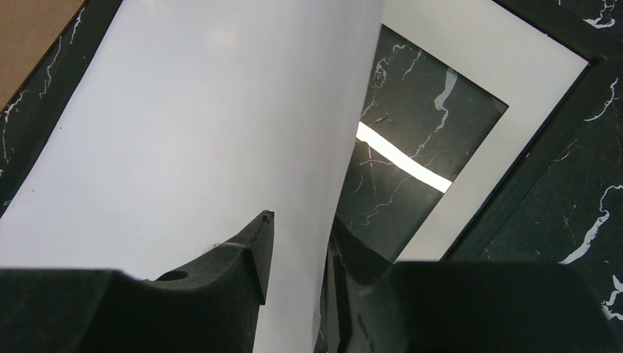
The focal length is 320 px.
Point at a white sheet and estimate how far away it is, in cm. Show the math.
Location: (209, 120)
Edge pixels: (59, 122), (342, 180)
Size in pixels = √((342 − 59)² + (180 − 122)²) = 289 px
Physical size ≈ 23.5 cm
Distance = focal length × physical size / size in pixels = 320 × 23.5 / 289 = 26.0 cm
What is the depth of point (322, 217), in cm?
24.4
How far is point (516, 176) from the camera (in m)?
0.225
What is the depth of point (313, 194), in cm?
24.3
